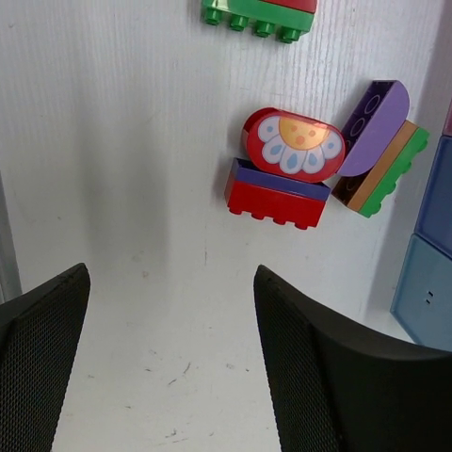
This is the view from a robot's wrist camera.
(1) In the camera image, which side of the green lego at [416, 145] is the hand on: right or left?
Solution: Left.
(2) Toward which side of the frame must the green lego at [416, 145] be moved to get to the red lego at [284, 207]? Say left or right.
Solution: Left.
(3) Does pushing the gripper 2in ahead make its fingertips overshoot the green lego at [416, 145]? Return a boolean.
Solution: False
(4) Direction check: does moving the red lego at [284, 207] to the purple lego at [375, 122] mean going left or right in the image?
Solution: Right.
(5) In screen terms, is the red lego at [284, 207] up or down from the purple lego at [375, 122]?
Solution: Down.
